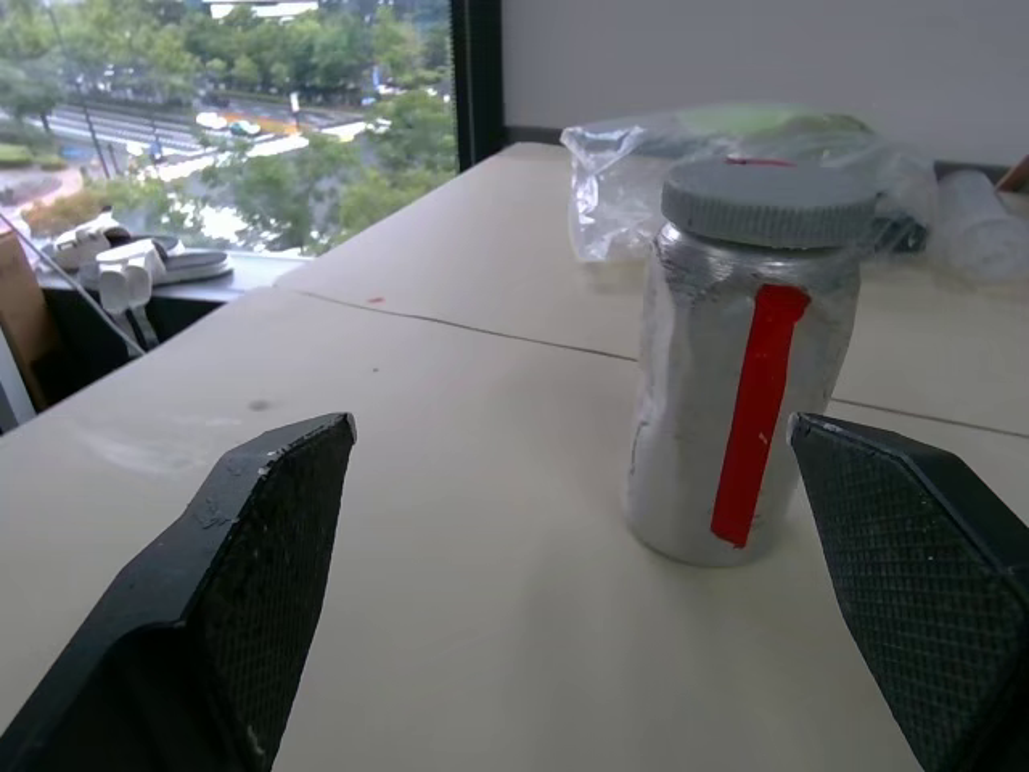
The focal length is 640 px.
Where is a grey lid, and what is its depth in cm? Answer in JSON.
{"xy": [780, 208], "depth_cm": 13.1}
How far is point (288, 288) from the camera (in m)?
0.341
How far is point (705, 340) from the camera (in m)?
0.147
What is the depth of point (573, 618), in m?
0.162
